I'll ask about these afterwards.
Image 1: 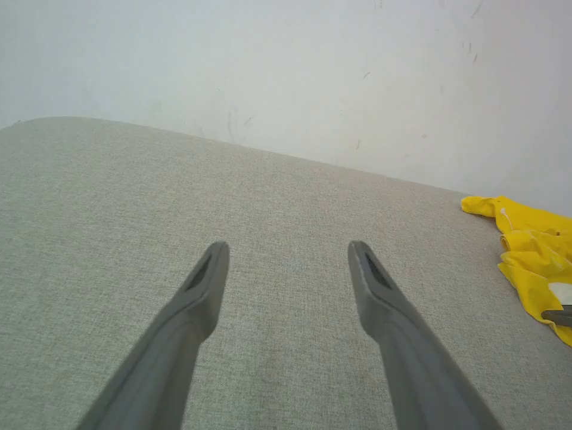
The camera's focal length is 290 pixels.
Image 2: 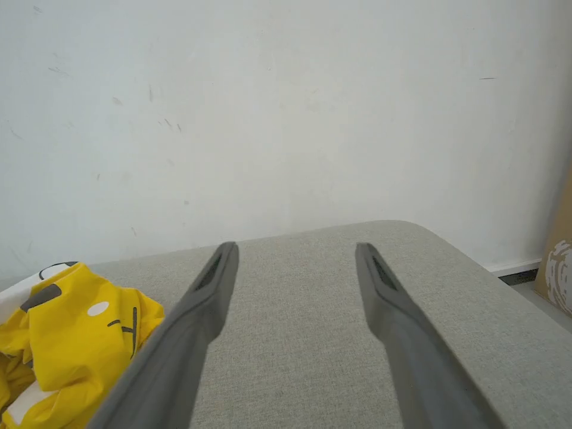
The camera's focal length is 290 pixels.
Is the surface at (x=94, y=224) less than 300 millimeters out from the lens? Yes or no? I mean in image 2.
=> No.
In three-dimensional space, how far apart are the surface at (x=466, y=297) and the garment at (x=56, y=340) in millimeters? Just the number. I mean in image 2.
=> 394
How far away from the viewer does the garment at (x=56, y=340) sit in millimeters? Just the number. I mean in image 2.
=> 228
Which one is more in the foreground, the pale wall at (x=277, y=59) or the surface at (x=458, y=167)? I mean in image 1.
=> pale wall at (x=277, y=59)
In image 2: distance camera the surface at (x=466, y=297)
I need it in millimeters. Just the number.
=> 324
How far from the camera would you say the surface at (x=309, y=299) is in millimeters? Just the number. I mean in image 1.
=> 216
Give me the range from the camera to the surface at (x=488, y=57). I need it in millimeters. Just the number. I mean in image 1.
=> 491
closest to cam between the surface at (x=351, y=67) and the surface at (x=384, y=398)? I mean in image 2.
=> surface at (x=384, y=398)
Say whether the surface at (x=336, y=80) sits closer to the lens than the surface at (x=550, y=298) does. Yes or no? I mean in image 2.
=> Yes.
